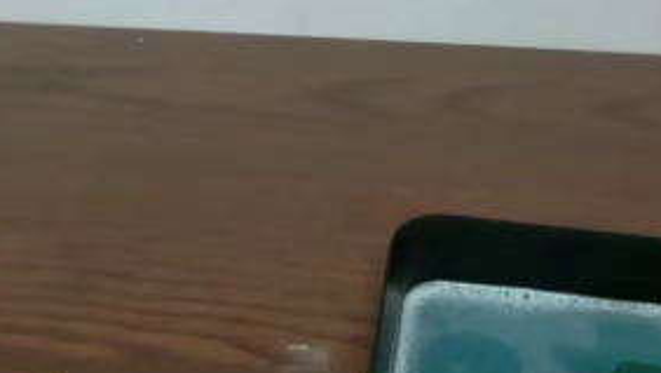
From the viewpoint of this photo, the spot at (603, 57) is 59 centimetres away.
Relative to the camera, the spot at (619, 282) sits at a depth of 33 centimetres.
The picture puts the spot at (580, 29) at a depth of 59 centimetres.
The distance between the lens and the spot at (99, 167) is 45 centimetres.
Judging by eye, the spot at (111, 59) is 57 centimetres from the camera.
